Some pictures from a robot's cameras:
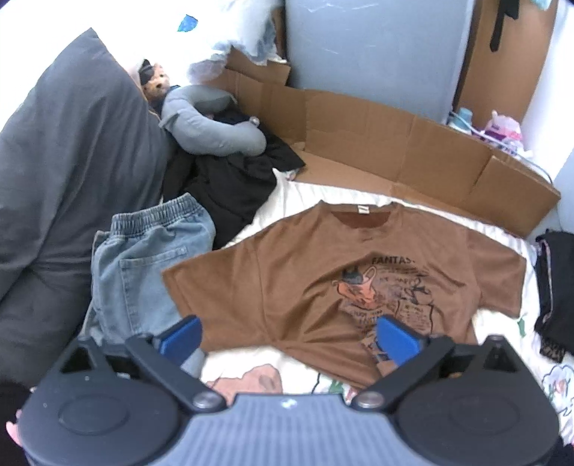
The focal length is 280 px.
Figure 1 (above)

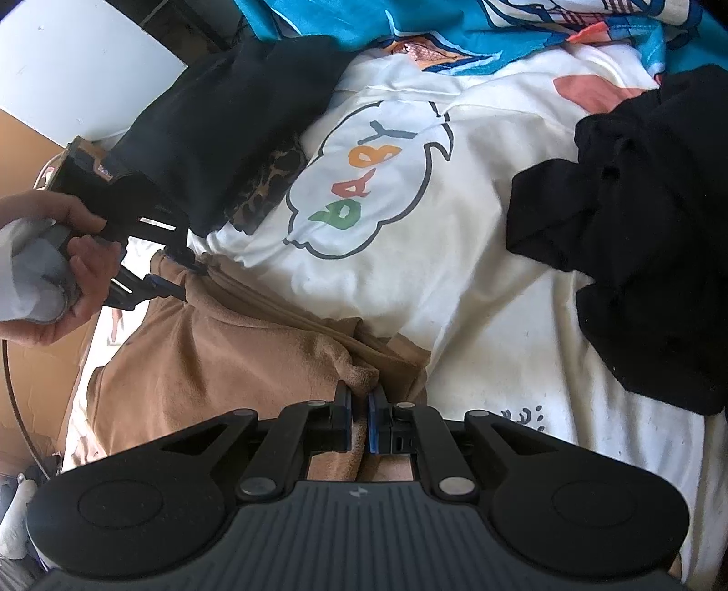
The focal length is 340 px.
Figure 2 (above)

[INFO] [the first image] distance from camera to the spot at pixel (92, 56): 38.9 centimeters.
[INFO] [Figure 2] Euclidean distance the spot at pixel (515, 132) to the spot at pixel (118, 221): 30.2 centimeters.
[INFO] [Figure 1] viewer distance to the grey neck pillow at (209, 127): 57.5 centimeters.
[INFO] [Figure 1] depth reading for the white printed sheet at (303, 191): 68.7 centimeters.
